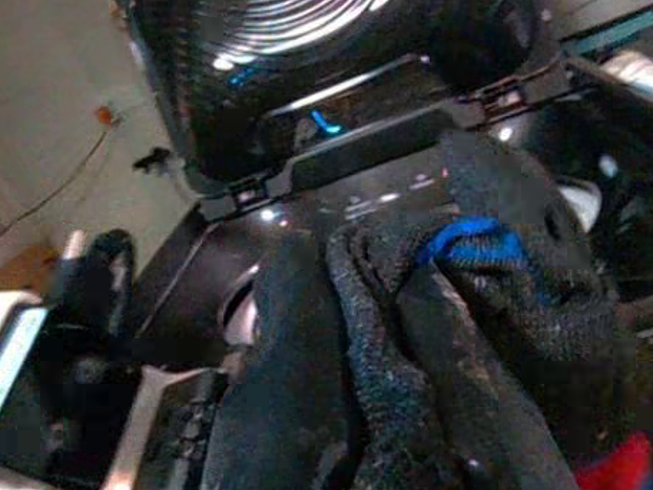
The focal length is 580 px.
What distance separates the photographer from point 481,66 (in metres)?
0.650

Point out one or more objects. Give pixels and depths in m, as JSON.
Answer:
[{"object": "garment", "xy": [428, 360], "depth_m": 0.067}]

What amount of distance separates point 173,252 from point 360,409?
27.86 inches

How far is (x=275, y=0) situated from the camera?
66.6 centimetres

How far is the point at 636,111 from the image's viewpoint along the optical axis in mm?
488

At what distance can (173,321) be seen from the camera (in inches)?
25.56

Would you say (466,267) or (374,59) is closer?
(466,267)

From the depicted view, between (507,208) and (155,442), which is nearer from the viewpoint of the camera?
(507,208)

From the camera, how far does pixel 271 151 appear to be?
770mm

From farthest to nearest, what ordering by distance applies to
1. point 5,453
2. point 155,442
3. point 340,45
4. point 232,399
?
point 340,45 > point 155,442 > point 5,453 > point 232,399

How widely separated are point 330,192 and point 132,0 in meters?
0.344

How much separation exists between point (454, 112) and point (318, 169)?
0.192 meters

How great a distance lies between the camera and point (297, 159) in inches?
30.33

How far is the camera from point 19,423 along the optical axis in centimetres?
13.6

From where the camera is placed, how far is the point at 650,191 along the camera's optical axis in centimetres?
43.5

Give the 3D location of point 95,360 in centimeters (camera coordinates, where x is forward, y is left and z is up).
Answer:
(16.3, 6.6, -3.3)

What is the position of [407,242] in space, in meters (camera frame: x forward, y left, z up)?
(0.087, -0.012, 0.000)

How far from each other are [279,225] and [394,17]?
311mm
